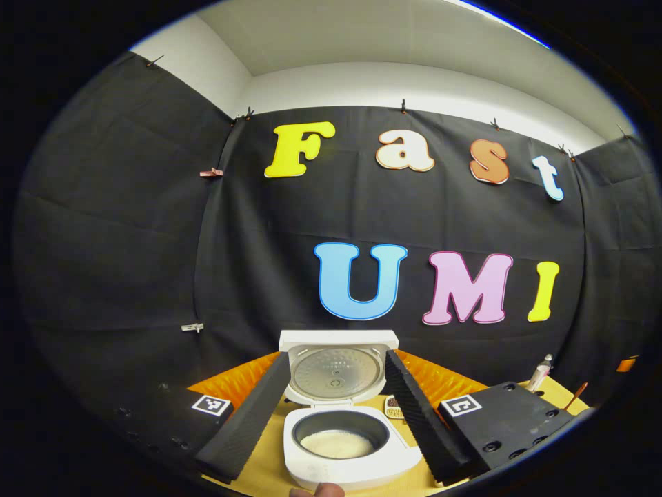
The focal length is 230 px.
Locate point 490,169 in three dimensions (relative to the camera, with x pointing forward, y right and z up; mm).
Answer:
(697, 672, 386)

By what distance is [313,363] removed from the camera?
382mm

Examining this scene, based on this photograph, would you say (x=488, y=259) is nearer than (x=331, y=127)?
Yes

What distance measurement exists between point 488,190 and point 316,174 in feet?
2.346

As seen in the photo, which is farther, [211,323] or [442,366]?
[211,323]

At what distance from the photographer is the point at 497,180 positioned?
685mm

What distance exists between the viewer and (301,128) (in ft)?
2.925

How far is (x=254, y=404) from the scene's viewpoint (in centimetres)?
7.2

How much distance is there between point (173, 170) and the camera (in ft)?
2.167

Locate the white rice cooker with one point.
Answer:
(347,469)

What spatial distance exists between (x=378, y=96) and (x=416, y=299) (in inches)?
45.23

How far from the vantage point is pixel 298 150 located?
2.873ft

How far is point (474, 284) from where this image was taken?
0.666 m

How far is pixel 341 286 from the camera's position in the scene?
78.0 cm

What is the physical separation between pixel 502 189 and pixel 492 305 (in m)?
0.531

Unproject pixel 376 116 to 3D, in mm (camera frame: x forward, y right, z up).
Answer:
(858, 210, 714)

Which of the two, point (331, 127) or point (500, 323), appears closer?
point (500, 323)

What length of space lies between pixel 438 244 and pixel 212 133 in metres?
1.156
